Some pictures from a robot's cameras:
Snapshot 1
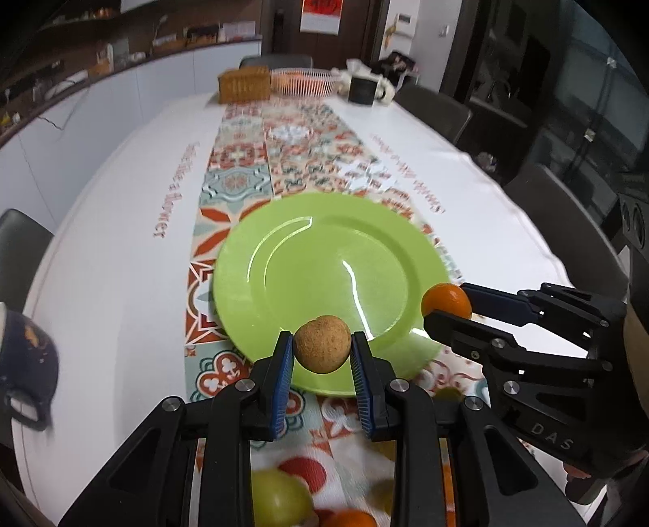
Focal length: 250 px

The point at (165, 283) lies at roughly 21.0 centimeters from the camera.
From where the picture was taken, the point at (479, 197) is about 38.4 centimeters away.
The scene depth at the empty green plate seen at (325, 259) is 24.0 centimeters.
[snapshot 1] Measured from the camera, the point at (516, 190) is 40.1 centimeters away.
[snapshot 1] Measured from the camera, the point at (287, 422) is 15.4 centimeters away.
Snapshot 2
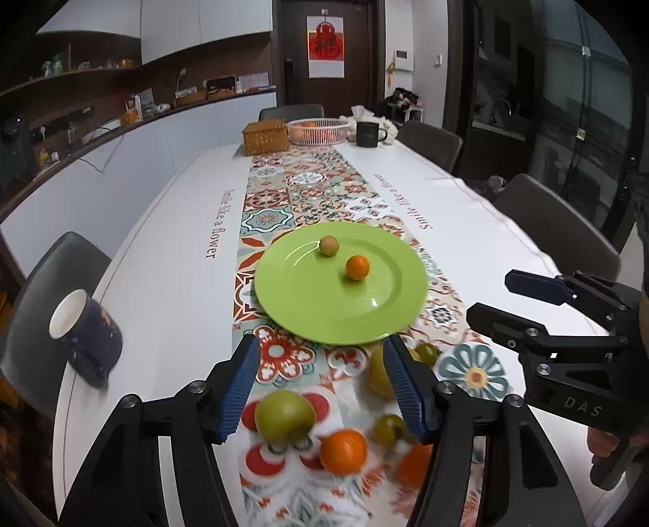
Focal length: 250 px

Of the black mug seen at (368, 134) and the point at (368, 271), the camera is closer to the point at (368, 271).
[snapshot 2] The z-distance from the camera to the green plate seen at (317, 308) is 28.6 centimeters.
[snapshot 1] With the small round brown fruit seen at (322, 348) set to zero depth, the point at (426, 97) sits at 52.6 centimeters.
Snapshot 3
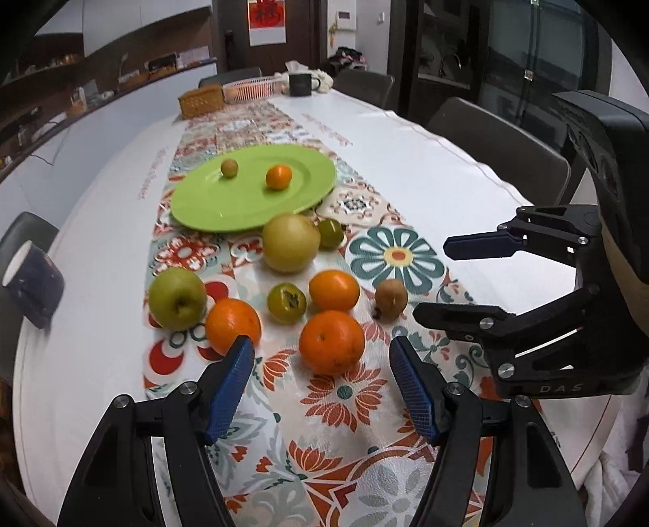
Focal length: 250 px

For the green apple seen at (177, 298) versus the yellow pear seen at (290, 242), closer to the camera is the green apple.
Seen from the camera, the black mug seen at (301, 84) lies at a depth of 71.1 centimeters.
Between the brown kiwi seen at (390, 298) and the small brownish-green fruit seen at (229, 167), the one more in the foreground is the brown kiwi.
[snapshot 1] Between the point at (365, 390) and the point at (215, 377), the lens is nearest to the point at (365, 390).
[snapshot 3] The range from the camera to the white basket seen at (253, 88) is 69.8 centimeters.
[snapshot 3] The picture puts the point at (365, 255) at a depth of 23.0 centimeters.
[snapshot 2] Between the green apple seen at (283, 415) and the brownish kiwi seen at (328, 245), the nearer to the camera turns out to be the green apple.
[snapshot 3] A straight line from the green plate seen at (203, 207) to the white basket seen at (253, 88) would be 74.2 centimeters long.
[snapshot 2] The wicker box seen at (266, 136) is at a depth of 75.3 centimeters.
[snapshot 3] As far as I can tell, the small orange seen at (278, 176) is 27.3 centimeters from the camera.
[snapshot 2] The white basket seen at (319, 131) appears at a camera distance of 80.8 centimeters.
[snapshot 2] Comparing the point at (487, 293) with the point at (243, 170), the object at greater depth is the point at (243, 170).
